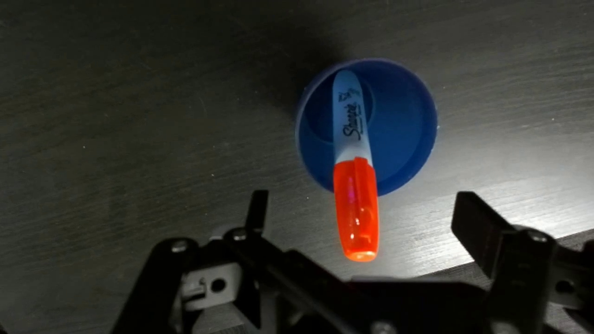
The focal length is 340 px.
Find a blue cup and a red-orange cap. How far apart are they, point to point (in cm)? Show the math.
Blue cup: at (401, 112), depth ≈ 21.0 cm
Red-orange cap: at (355, 186), depth ≈ 16.6 cm
Gap in the image plane ≈ 5.6 cm
Depth gap = 21.0 − 16.6 = 4.4 cm
Straight-line distance = √(gap in the image plane² + depth gap²) = √(5.6² + 4.4²) = 7.1 cm
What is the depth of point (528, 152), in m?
0.28
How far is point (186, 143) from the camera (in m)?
0.25
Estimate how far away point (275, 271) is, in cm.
9.0
